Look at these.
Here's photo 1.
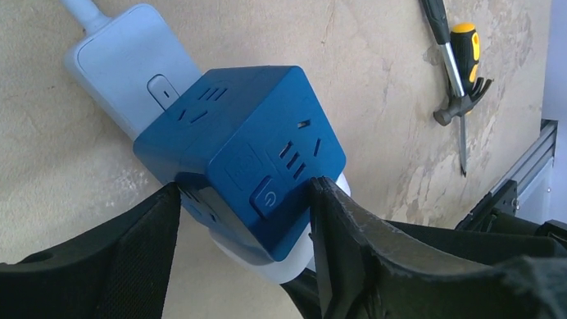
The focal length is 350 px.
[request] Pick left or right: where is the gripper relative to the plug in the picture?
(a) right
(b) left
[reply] (a)
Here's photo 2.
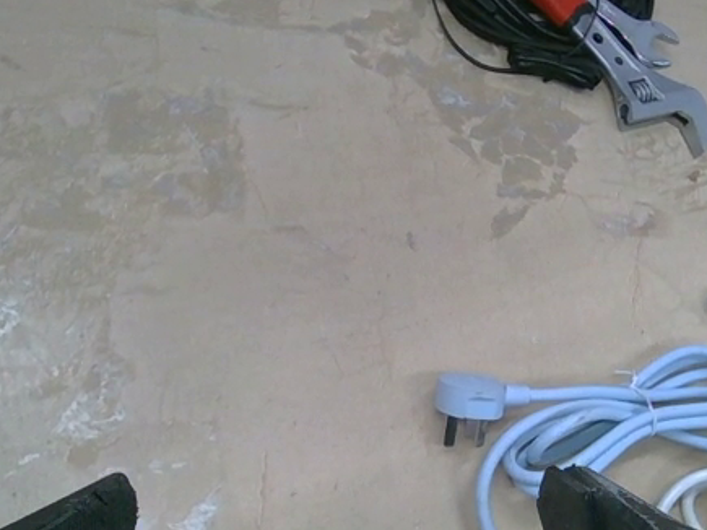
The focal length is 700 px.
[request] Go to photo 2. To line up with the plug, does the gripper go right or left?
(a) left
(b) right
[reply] (b)
